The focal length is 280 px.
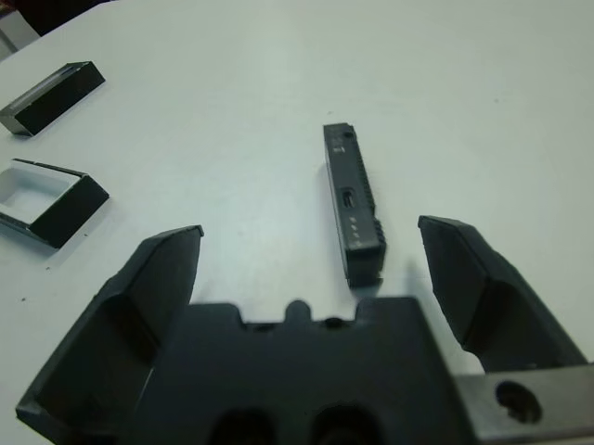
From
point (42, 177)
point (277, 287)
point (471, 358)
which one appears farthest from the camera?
point (42, 177)

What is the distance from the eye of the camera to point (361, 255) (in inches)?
4.22

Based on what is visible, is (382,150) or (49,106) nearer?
(382,150)

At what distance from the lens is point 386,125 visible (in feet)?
0.609

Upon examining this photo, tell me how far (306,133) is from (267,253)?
0.100 meters

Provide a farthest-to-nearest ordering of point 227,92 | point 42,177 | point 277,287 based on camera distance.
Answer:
point 227,92 → point 42,177 → point 277,287

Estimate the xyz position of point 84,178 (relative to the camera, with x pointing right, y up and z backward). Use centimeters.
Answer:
(-14.6, 3.9, -18.1)

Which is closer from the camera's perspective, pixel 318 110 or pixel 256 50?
pixel 318 110

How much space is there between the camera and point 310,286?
0.129 metres

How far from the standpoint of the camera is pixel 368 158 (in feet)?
0.558

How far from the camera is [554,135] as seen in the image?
15.2 cm

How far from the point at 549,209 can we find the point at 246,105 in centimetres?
22.4

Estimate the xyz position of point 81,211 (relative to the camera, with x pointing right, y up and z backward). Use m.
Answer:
(-0.151, 0.018, -0.183)

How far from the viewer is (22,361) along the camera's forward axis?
134mm

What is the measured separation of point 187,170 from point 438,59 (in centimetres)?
21.5

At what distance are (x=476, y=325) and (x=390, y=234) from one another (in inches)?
2.46

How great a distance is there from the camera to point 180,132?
23.3 cm

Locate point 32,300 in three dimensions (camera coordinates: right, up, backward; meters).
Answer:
(-0.159, -0.037, -0.156)

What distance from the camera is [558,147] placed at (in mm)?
147

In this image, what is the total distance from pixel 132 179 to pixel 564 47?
1.124 ft

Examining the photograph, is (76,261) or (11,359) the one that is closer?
(11,359)

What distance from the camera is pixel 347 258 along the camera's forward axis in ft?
0.356

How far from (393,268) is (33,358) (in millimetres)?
183
